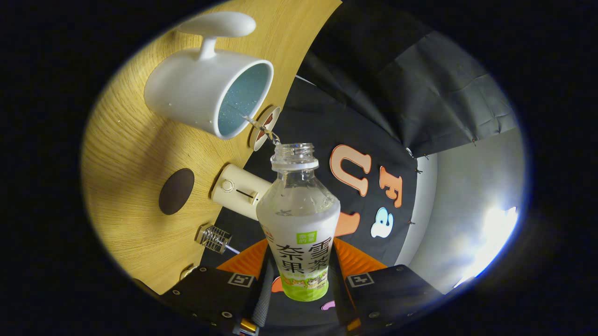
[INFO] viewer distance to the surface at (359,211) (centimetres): 83
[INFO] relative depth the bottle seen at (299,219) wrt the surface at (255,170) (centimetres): -59
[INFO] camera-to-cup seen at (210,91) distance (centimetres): 5
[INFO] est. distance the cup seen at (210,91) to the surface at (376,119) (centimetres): 131
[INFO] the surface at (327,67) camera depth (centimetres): 75
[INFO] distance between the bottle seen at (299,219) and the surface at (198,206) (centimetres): 35
